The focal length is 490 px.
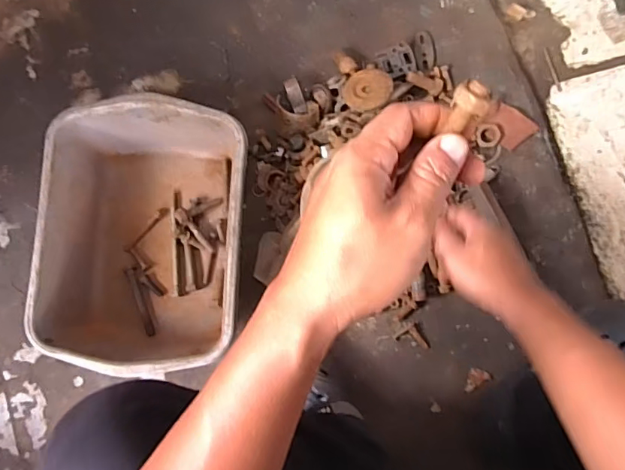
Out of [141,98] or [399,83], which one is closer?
[141,98]

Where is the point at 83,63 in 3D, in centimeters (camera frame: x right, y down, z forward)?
(-35.6, -26.5, 75.4)

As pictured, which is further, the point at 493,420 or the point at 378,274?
the point at 493,420

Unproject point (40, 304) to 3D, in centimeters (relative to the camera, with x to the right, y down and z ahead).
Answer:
(-33.9, 8.6, 60.3)

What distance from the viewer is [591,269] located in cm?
69.8

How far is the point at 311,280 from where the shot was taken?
232 millimetres

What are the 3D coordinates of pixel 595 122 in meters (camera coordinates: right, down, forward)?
(0.423, -0.168, 0.740)

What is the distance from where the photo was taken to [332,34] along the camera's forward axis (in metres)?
0.75

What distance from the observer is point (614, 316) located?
62.1cm

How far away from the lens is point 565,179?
0.73 meters

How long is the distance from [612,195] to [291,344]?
0.68 meters

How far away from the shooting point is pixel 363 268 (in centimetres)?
22.7

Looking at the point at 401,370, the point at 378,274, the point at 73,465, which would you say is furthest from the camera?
the point at 401,370

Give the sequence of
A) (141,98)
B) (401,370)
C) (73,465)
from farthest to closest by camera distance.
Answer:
(401,370) > (141,98) > (73,465)

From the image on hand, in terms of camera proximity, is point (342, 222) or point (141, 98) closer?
point (342, 222)

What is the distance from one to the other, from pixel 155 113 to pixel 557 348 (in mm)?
533

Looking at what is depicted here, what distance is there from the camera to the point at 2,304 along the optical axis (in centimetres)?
70.7

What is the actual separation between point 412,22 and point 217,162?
364 millimetres

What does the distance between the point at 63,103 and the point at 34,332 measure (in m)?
0.36

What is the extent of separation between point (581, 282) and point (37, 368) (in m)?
0.77

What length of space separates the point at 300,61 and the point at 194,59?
0.16 meters

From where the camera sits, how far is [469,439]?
650 mm

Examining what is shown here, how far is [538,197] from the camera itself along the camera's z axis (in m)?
0.70
